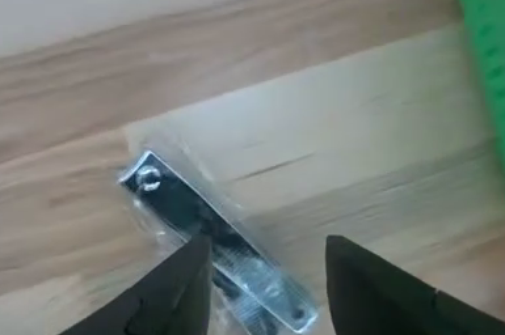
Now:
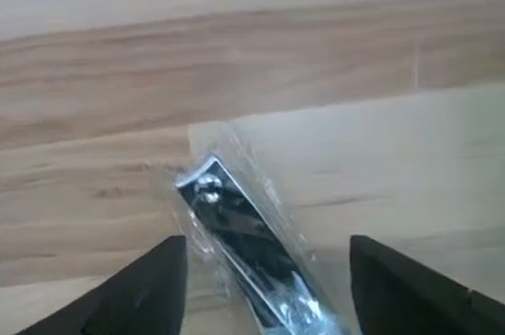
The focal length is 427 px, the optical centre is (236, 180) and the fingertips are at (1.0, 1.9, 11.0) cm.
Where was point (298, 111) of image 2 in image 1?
[218, 98]
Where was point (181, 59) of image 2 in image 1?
[107, 68]
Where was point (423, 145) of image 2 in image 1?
[329, 109]
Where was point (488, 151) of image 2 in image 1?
[383, 104]
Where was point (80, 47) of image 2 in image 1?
[12, 72]
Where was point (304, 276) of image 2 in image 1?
[247, 240]
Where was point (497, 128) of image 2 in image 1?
[388, 84]
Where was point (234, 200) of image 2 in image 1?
[173, 185]
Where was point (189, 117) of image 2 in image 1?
[124, 118]
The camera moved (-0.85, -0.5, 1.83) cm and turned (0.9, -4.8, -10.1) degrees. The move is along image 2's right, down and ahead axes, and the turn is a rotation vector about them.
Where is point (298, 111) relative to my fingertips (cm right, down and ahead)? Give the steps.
Match in image 1: (218, 98)
Lens distortion: small
With the camera's turn undone = (218, 98) rotated by (-0.9, 4.8, 10.1) degrees = (268, 106)
Parallax in x = 268 - 298 = -30 px
Pixels from centre = 268 - 236 = 32 px
Depth = (focal length · move right - pixels from centre · move ahead) / parallax = (427 · (-0.85) - 32 · 1.83) / (-30) = (-362.95 - 58.56) / (-30) = -421.51 / (-30) = 14.1 cm
Right of the camera = (x - centre x) · depth / focal length = (298 - 236) · 14.1 / 427 = 2.0 cm
Down from the camera = (y - centre y) · depth / focal length = (111 - 180) · 14.1 / 427 = -2.3 cm
Offset = (right, down, depth) - fingertips = (2.0, -2.3, 14.1) - (1.0, 1.9, 11.0) = (1.0, -4.2, 3.1) cm
Is that point where the fingertips would close? no
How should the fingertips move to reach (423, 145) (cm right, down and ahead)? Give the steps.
Match in image 1: (329, 109)
Lens distortion: small
With the camera's turn undone = (329, 109) rotated by (-0.9, 4.8, 10.1) degrees = (378, 135)
Parallax in x = 378 - 423 = -45 px
Pixels from centre = 378 - 236 = 142 px
Depth = (focal length · move right - pixels from centre · move ahead) / parallax = (427 · (-0.85) - 142 · 1.83) / (-45) = (-362.95 - 259.86) / (-45) = -622.81 / (-45) = 13.8 cm
Right of the camera = (x - centre x) · depth / focal length = (423 - 236) · 13.8 / 427 = 6.0 cm
Down from the camera = (y - centre y) · depth / focal length = (145 - 180) · 13.8 / 427 = -1.1 cm
Offset = (right, down, depth) - fingertips = (6.0, -1.1, 13.8) - (1.0, 1.9, 11.0) = (5.0, -3.0, 2.8) cm
Is that point where the fingertips would close? no
